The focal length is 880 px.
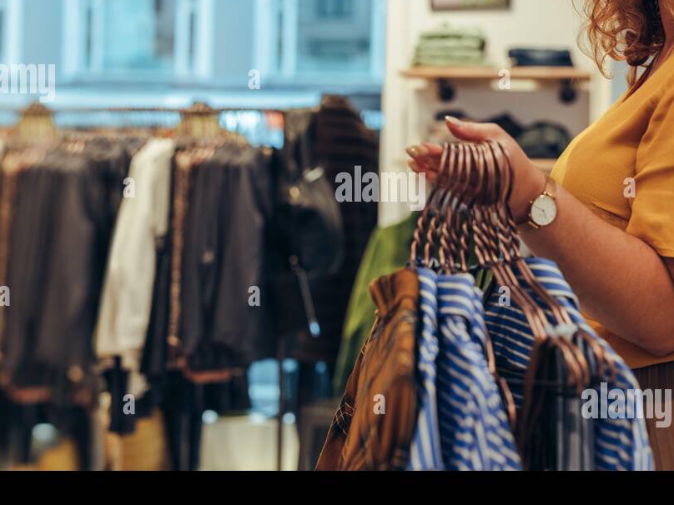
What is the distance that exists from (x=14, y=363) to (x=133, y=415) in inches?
15.6

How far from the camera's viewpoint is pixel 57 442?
304cm

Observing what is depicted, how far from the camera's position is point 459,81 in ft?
10.8

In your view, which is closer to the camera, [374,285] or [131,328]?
[374,285]

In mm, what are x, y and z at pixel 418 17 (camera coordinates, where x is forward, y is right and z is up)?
(3365, 314, 909)

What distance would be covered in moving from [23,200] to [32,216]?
0.06 m

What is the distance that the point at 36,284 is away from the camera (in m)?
2.78

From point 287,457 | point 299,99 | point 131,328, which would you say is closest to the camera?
point 131,328

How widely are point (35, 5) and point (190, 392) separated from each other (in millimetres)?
5073

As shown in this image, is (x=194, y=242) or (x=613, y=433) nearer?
(x=613, y=433)

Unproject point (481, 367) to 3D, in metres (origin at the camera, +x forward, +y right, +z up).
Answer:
(0.73, 0.12, -0.10)

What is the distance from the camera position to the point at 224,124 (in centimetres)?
312

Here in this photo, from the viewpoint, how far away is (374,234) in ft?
9.24

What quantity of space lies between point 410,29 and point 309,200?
3.29 ft

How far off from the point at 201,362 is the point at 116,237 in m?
0.47

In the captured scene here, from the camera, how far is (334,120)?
2.96 metres

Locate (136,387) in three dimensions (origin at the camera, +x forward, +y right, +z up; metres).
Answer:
(2.84, -0.63, -0.43)

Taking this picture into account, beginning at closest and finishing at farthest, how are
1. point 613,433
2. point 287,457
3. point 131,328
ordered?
point 613,433 < point 131,328 < point 287,457

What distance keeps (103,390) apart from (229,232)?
657mm

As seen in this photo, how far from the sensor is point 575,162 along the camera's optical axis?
99 cm

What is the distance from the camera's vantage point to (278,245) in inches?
112

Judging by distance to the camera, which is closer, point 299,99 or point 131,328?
point 131,328

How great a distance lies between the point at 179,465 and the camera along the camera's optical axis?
2.97 meters
